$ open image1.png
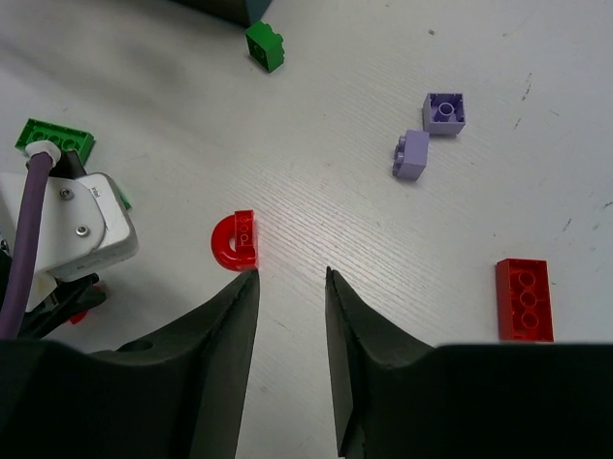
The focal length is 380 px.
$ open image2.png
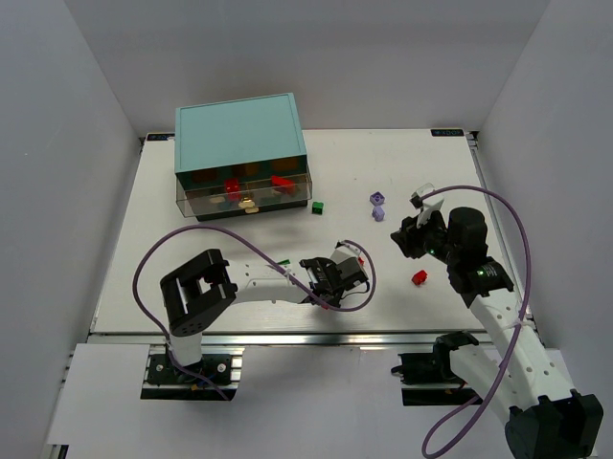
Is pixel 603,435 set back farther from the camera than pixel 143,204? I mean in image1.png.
No
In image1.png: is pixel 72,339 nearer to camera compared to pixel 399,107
Yes
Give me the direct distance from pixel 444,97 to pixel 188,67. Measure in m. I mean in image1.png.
About 0.252 meters
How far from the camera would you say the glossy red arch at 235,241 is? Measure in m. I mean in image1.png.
About 0.319 meters
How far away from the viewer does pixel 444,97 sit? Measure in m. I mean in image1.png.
About 0.344 meters
